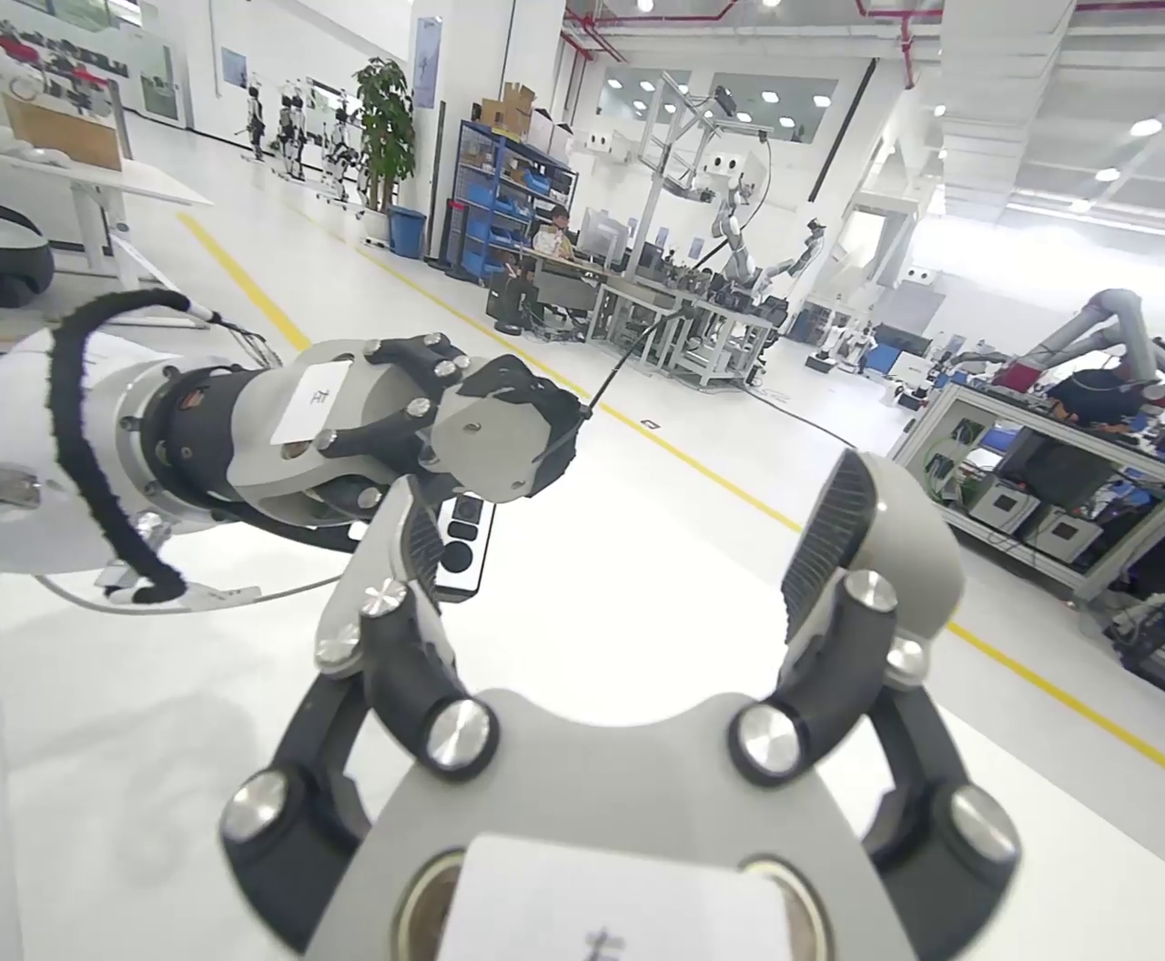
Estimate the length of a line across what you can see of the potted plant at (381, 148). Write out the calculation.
Physical size: about 51.8 cm
Edges: (363, 149), (414, 147)
Size in pixels = sqrt((414 - 363)^2 + (149 - 147)^2) = 51 px
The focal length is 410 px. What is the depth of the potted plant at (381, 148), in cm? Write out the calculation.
Depth = focal length * physical size / size in pixels = 410 * 51.8 / 51 = 416.4 cm
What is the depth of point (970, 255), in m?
5.17
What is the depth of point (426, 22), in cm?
393.3
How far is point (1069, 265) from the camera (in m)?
4.63
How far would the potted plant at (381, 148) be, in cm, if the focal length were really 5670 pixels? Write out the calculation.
Depth = focal length * physical size / size in pixels = 5670 * 51.8 / 51 = 5758.9 cm
